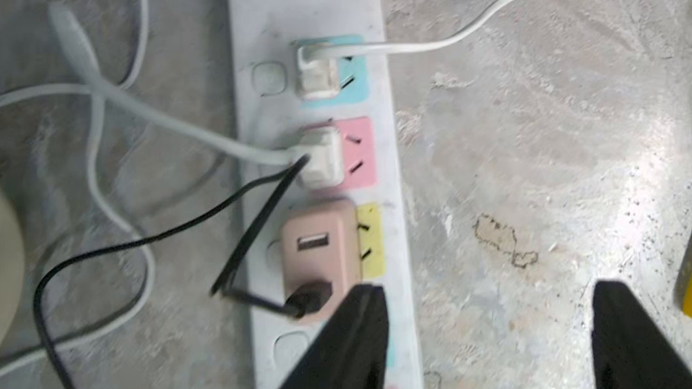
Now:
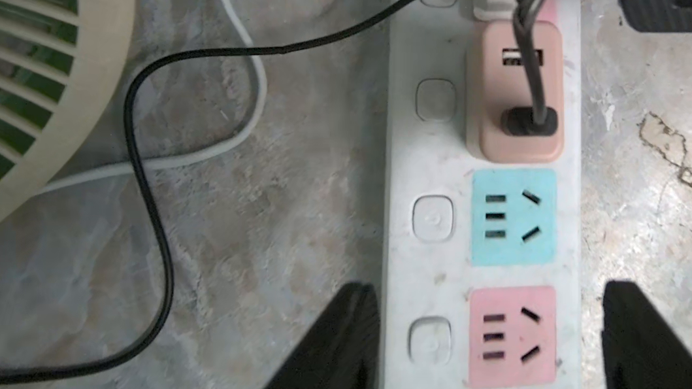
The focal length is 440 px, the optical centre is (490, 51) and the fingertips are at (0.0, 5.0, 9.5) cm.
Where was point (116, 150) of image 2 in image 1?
[32, 339]
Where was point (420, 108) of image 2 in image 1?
[271, 265]
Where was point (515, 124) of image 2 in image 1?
[294, 306]
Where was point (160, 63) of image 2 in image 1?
[62, 265]
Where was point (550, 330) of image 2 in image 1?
out of view
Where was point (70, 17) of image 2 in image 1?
out of view
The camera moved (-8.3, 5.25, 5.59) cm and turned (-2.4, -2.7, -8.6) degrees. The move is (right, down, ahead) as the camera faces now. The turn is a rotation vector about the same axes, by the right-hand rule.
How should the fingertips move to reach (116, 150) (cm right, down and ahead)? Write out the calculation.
In image 1: (32, 339)
Lens distortion: small, but non-square pixels can throw off triangulation
Depth ≈ 17.8 cm
Right of the camera ≈ -15.2 cm
Down from the camera ≈ 3.8 cm
Offset = (right, down, depth) - fingertips = (-15.2, 3.8, 17.8) - (0.0, 5.0, 9.5) = (-15.2, -1.2, 8.3) cm
Would closing now pinch that exact spot? no
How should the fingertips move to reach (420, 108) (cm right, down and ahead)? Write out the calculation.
In image 1: (271, 265)
Lens distortion: small
With the camera's turn undone = (271, 265) rotated by (2.4, 2.7, 8.6) degrees = (273, 206)
Parallax in x = 273 - 420 = -147 px
Pixels from centre = 273 - 490 = -217 px
Depth = (focal length × move right - pixels from centre × move ahead) / parallax = (440 × (-8.3) - (-217) × 5.59) / (-147) = (-3652 - (-1213.03)) / (-147) = -2438.97 / (-147) = 16.6 cm
Right of the camera ≈ -2.6 cm
Down from the camera ≈ 2.0 cm
Offset = (right, down, depth) - fingertips = (-2.6, 2.0, 16.6) - (0.0, 5.0, 9.5) = (-2.6, -3.0, 7.1) cm
Would closing now pinch that exact spot? no
